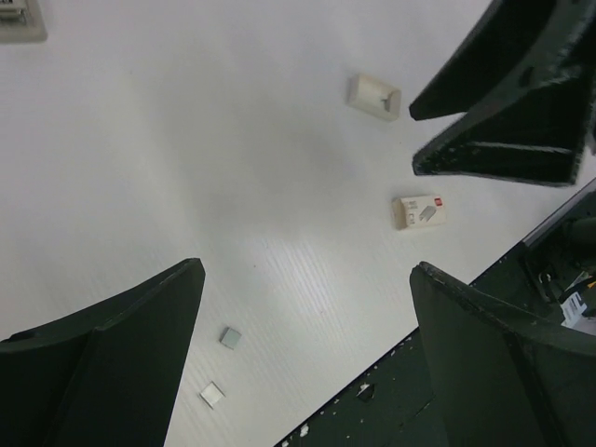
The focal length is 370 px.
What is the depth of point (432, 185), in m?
0.39
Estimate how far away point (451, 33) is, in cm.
43.3
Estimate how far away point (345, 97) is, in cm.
35.8
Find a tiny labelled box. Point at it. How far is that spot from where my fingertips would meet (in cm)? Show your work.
Where the fingertips would meet: at (305, 271), depth ≈ 14.9 cm
Tiny labelled box: at (421, 211), depth ≈ 35.9 cm
Ahead = object depth - fingertip depth = 35.9 - 14.9 = 21.0 cm
Right of the fingertips ≈ 11.6 cm
Down from the fingertips ≈ -3.1 cm
Distance = sqrt(ahead^2 + right^2 + down^2) = sqrt(21.0^2 + 11.6^2 + (-3.1)^2) = 24.2 cm
